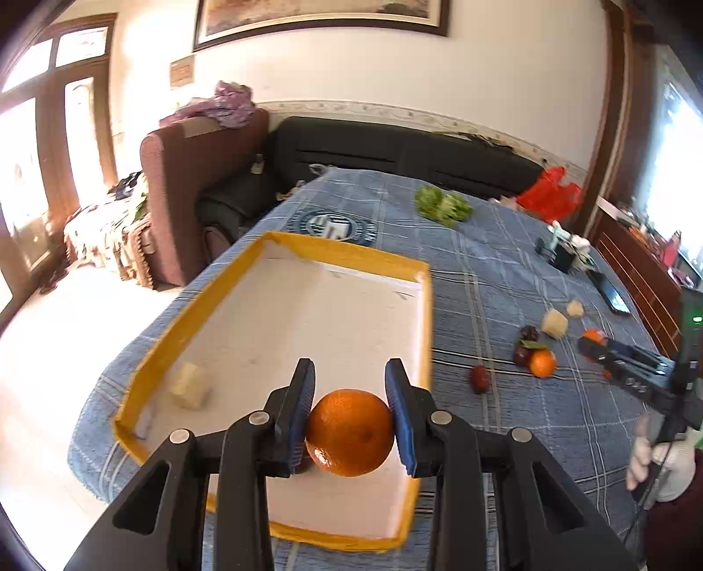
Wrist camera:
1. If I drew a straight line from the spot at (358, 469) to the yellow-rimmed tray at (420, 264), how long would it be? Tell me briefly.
Roughly 28 centimeters.
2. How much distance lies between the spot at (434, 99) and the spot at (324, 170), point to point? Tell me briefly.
Close to 86 centimeters.
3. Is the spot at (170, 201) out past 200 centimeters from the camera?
nope
